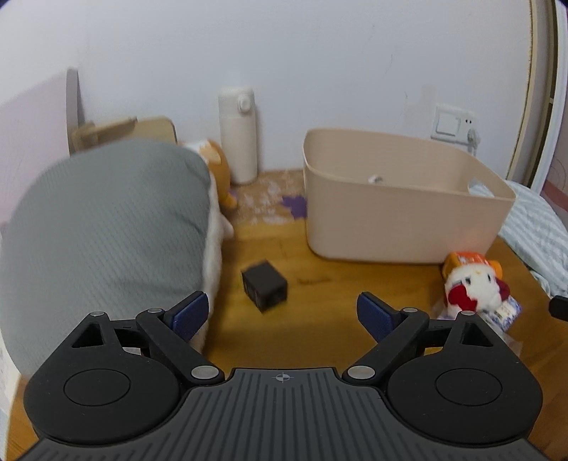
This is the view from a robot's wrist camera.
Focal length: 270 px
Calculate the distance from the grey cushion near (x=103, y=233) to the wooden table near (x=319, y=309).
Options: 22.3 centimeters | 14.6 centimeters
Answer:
22.3 centimeters
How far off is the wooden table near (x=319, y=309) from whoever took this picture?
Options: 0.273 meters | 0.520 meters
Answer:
0.273 meters
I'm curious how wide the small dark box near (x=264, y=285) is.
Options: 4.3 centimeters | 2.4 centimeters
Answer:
4.3 centimeters
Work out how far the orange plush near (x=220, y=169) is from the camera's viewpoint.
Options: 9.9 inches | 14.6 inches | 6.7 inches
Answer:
14.6 inches
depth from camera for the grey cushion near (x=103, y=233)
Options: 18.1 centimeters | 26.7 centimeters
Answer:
18.1 centimeters
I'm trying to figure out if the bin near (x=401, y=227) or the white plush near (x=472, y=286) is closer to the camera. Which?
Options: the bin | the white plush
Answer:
the white plush
